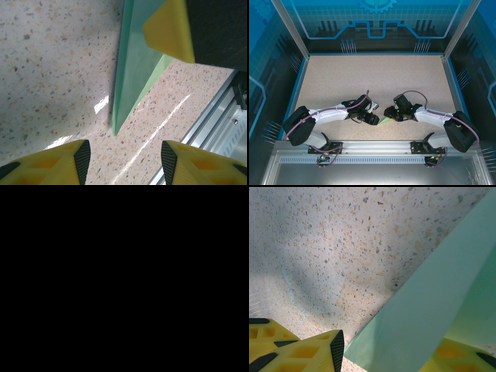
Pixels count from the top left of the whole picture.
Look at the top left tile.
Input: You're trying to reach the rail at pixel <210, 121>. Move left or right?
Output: right
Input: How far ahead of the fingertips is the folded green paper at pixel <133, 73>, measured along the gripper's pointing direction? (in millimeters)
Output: 65 millimeters
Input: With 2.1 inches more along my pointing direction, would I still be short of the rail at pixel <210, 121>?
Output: yes
